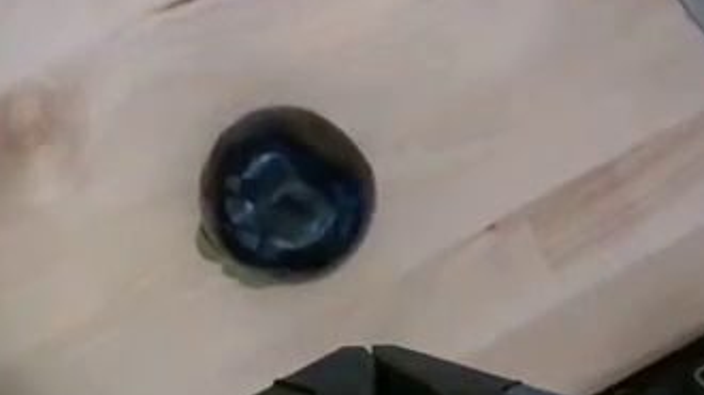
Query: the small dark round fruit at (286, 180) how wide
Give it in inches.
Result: ~2.3 inches
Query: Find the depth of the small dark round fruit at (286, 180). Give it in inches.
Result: ~8.9 inches
